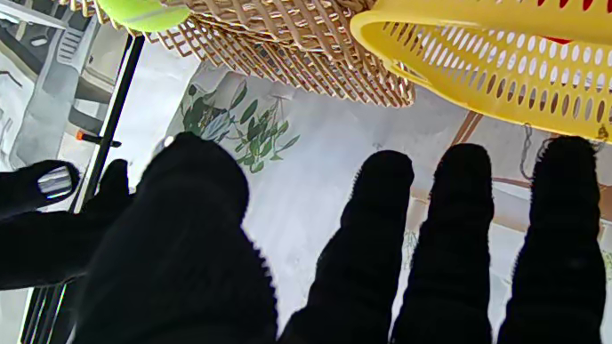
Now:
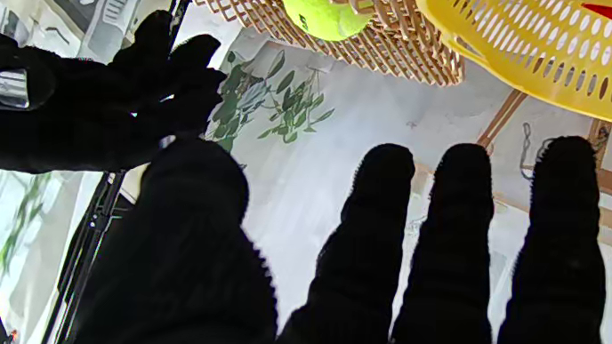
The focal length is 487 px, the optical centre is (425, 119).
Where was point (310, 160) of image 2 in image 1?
[279, 187]
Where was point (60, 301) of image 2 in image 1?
out of view
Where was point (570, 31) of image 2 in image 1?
[507, 51]
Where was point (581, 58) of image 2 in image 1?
[520, 74]
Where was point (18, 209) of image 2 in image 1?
out of view
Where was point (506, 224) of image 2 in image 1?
hidden
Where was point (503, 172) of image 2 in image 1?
hidden
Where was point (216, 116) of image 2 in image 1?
hidden
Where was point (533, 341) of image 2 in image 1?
on the gripper
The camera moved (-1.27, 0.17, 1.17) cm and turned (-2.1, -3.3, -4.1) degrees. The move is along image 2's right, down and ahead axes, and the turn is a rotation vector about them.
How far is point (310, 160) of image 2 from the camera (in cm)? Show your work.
In image 1: (279, 187)
Lens distortion: small
Without the rotation = (279, 187) rotated by (2.1, 3.3, 4.1) degrees = (306, 159)
Shift in x = 306 - 310 = -4 px, too small to triangulate
Depth ≈ 89.7 cm
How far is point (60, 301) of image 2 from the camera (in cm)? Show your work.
In image 1: out of view, so can't triangulate
Depth ≈ 132.0 cm
